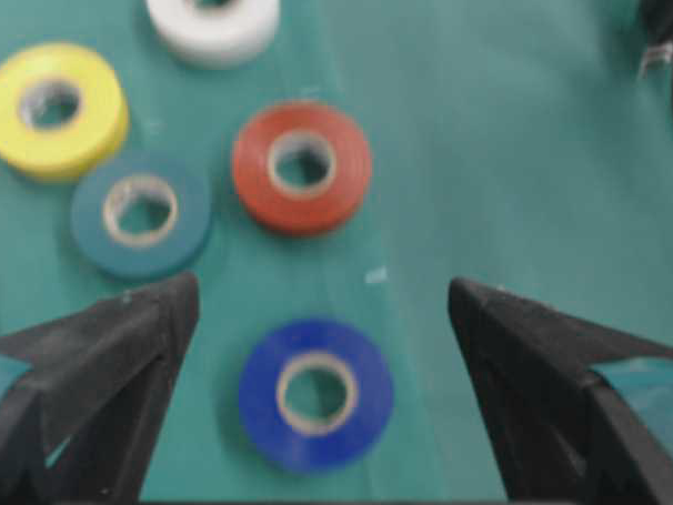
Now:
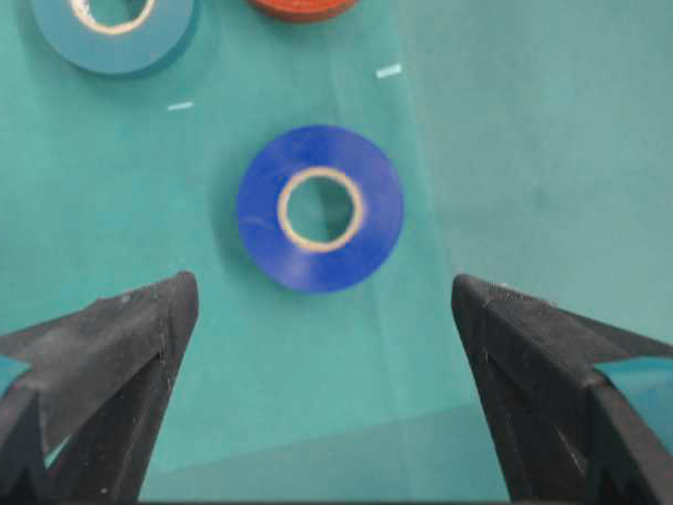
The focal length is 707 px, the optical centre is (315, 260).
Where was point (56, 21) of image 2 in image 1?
[90, 233]
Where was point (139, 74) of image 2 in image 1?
[157, 277]
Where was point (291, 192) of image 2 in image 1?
[289, 380]
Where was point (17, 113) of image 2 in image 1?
[45, 312]
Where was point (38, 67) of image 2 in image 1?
[69, 272]
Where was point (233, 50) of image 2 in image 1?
[240, 259]
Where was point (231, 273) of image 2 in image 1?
[231, 460]
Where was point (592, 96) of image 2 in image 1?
[555, 297]
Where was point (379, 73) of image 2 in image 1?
[367, 280]
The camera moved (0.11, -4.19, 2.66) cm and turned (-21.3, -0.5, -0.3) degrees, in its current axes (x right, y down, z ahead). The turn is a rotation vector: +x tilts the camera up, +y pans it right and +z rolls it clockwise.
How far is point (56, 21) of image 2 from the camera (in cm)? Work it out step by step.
In image 1: (90, 233)
Lens distortion: small
Without the rotation = (90, 233) rotated by (21.3, 0.5, 0.3) degrees = (78, -48)
Shift in y = -48 − 21 = -69 px
Pixels from centre = -48 − 260 = -308 px
Depth = (focal length × move down − pixels from centre × move ahead) ÷ shift = (707 × (-4.19) − (-308) × 2.66) ÷ (-69) = (-2962.33 − (-819.28)) ÷ (-69) = -2143.05 ÷ (-69) = 31.1 cm
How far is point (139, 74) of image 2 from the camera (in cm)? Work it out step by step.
In image 1: (157, 277)
Lens distortion: small
Without the rotation = (157, 277) rotated by (21.3, 0.5, 0.3) degrees = (154, 3)
Shift in y = 3 − 74 = -71 px
Pixels from centre = 3 − 260 = -257 px
Depth = (focal length × move down − pixels from centre × move ahead) ÷ shift = (707 × (-4.19) − (-257) × 2.66) ÷ (-71) = (-2962.33 − (-683.62)) ÷ (-71) = -2278.71 ÷ (-71) = 32.1 cm
